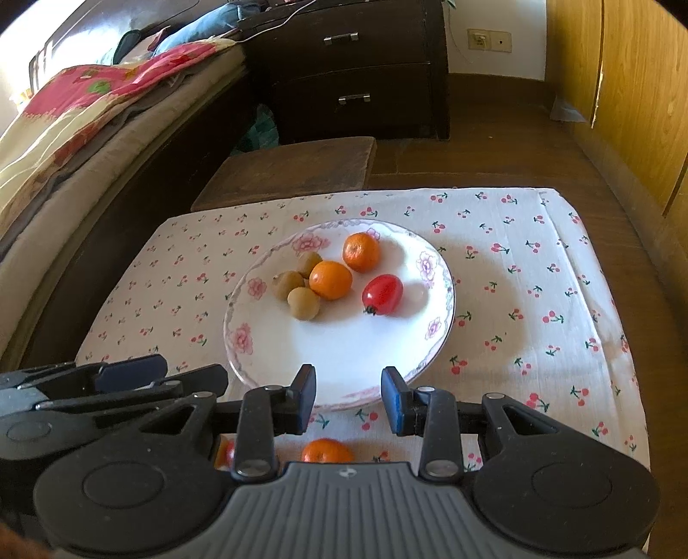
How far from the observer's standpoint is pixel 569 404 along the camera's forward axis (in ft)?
0.600

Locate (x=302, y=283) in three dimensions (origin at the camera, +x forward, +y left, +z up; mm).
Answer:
(278, 39, 13)

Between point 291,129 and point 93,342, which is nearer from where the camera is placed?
point 93,342

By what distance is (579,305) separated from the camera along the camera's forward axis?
0.223 m

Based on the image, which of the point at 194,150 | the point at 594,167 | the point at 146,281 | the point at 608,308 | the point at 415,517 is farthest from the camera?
the point at 594,167

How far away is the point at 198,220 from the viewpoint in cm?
42.6

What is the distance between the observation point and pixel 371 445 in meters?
0.205

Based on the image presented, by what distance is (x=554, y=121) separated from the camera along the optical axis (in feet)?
2.911

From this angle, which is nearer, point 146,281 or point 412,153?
point 146,281

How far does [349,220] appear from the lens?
300 mm

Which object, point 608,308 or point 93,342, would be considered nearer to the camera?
point 608,308

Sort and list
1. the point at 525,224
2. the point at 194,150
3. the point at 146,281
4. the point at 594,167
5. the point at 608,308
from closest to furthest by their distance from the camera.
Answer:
the point at 608,308
the point at 525,224
the point at 146,281
the point at 194,150
the point at 594,167

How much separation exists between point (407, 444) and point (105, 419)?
0.596 ft

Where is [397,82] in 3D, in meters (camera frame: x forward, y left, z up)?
(0.750, -0.143, 0.612)

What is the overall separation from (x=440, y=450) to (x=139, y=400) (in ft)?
0.356

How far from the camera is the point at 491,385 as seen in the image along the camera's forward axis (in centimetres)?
20.9

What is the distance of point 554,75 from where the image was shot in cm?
78.4

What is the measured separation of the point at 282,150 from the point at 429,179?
0.436 metres

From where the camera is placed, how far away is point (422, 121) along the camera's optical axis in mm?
842

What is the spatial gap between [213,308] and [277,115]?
2.663ft

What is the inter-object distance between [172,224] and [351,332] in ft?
1.196

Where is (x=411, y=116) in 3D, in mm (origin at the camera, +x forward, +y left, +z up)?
(834, -194, 547)

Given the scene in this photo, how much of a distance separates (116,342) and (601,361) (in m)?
0.483
